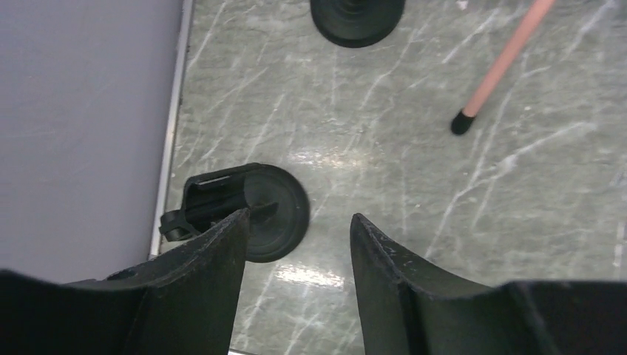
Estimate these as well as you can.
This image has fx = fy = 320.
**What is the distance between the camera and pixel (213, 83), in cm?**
The camera is 40.2 cm from pixel (213, 83).

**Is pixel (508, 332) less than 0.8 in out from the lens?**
No

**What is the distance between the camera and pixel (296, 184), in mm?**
Depth: 373 mm.

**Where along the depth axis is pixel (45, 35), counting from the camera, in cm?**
That's 26.9 cm.

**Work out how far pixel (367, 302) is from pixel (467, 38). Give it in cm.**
Looks like 35.5 cm.

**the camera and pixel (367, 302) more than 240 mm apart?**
No

